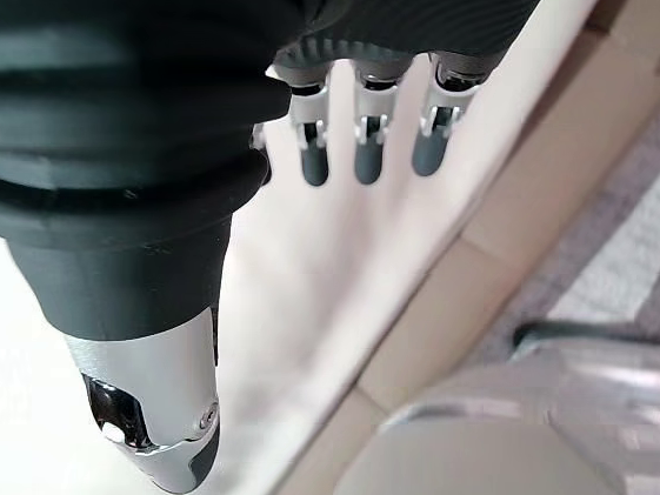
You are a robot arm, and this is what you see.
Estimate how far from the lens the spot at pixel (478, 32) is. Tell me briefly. That's 10.5 cm.
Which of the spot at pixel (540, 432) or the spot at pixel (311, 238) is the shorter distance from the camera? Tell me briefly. Pretty sure it's the spot at pixel (540, 432).
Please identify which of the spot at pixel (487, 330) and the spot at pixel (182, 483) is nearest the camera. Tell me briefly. Pretty sure it's the spot at pixel (182, 483).
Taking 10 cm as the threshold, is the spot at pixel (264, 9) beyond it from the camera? no
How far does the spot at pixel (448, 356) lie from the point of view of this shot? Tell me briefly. The spot at pixel (448, 356) sits about 39.8 cm away.
